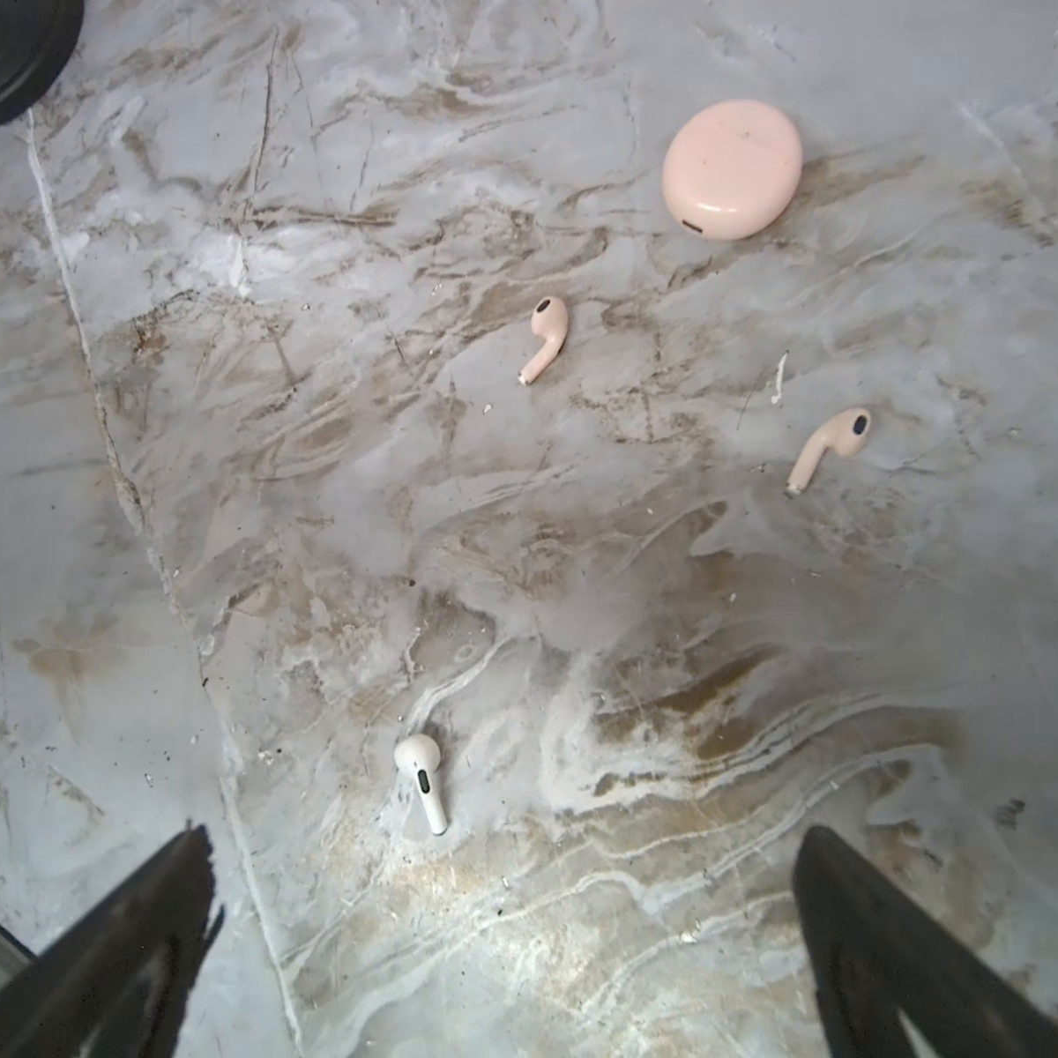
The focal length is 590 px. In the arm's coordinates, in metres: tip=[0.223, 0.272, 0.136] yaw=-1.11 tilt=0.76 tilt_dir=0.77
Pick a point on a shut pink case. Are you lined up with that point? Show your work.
Shut pink case: at (731, 169)
Where the gripper would land, going straight down: (593, 763)
Offset right in the picture ≈ 0.062 m
Offset up in the picture ≈ 0.196 m
Picture right, in the arm's axes = (cos(yaw), sin(yaw)) = (cos(-1.11), sin(-1.11)) = (0.445, -0.896)
Picture up, in the arm's axes = (-sin(yaw), cos(yaw)) = (0.896, 0.445)
Move = offset right × picture right + offset up × picture up = 0.062 × (0.445, -0.896) + 0.196 × (0.896, 0.445) = (0.203, 0.032) m
New position = tip + move = (0.223, 0.272) + (0.203, 0.032) = (0.426, 0.304) m
Distance to move = √(0.203² + 0.032²) = 0.206 m
Lined up (within 0.02 m)? 0.206 ≥ 0.02, so no
